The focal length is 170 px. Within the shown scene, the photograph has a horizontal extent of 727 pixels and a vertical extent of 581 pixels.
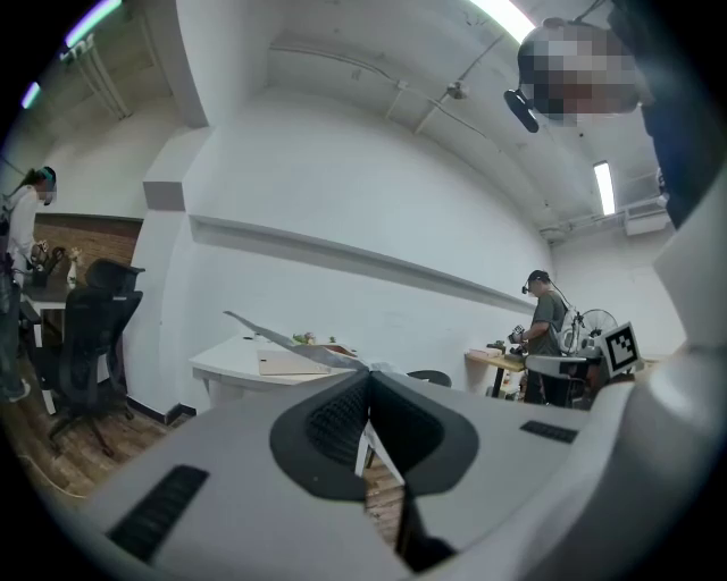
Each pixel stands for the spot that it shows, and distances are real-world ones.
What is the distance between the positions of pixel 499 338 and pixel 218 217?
3.212 m

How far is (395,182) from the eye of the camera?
1338mm

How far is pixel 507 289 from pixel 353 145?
2.407 m

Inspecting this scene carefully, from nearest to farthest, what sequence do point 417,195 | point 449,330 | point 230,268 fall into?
point 230,268 < point 417,195 < point 449,330

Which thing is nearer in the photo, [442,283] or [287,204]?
[287,204]

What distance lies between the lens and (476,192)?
70.85 inches

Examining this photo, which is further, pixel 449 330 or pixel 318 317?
pixel 449 330

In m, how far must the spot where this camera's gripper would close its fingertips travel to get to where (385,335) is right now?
1.305

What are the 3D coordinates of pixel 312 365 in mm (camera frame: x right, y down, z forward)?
(-251, 365, 757)

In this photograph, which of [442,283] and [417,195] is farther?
[442,283]

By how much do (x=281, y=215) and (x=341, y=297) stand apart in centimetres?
71.2

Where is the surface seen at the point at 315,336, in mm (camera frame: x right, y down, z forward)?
(-358, 334, 1163)

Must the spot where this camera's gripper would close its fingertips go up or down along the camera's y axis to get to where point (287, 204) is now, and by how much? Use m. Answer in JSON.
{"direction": "up", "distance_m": 0.618}

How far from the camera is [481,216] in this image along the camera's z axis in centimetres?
176.9

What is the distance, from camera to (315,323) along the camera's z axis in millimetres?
1179

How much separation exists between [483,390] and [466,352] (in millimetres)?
773

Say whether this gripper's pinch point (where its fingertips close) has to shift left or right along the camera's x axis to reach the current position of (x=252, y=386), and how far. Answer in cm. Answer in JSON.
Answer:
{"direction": "left", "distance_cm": 43.5}

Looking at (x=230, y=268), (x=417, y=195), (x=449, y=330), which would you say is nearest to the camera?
(x=230, y=268)

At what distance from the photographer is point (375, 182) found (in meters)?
1.264

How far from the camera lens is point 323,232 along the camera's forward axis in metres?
1.090

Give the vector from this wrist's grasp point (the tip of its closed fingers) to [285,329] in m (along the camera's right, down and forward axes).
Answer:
(-0.560, 0.225, 0.993)

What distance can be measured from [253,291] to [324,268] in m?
0.522

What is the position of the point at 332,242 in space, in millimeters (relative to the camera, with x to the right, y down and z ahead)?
(-226, -320, 1123)

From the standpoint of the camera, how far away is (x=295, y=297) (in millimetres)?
1147

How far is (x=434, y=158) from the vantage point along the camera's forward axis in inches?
61.79

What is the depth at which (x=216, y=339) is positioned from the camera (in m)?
0.922

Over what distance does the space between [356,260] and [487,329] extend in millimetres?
1865
